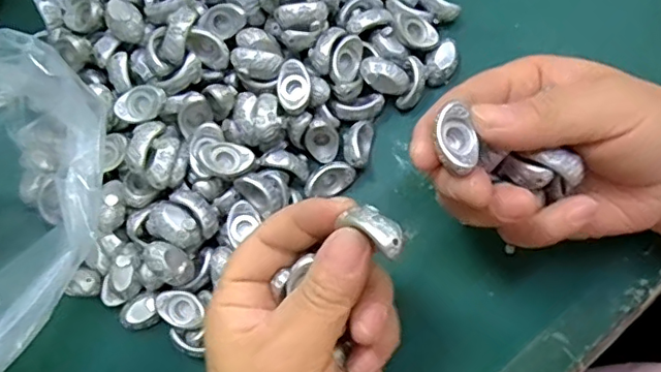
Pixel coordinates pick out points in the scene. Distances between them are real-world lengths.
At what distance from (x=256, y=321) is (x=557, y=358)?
0.155 metres

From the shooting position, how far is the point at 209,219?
28.0cm

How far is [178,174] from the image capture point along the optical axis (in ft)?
0.937

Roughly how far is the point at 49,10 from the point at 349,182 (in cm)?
17.7

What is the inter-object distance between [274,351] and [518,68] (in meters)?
0.151

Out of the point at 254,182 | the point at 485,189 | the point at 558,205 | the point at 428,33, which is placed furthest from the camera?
the point at 428,33

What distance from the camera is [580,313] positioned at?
11.26 inches

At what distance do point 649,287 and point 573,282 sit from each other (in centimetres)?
3.6

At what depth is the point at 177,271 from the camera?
0.273 meters

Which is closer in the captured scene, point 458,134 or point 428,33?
point 458,134

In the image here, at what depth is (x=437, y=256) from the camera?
29.9 centimetres

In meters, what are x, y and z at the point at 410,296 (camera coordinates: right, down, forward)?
(0.041, 0.056, 0.297)

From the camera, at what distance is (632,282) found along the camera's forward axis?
0.289 metres

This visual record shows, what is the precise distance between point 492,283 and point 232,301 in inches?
5.39

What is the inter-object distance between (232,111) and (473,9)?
148 millimetres

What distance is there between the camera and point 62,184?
0.771 ft

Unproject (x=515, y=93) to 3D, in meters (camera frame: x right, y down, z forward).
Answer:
(0.076, -0.038, 0.239)

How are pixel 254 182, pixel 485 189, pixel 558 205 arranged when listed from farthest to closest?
pixel 254 182
pixel 558 205
pixel 485 189

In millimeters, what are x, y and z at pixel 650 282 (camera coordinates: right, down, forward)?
(158, 48, 289)

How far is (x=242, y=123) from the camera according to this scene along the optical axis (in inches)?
11.38

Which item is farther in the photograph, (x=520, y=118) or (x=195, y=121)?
(x=195, y=121)

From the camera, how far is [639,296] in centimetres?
28.7

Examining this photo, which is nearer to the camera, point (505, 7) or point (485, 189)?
point (485, 189)
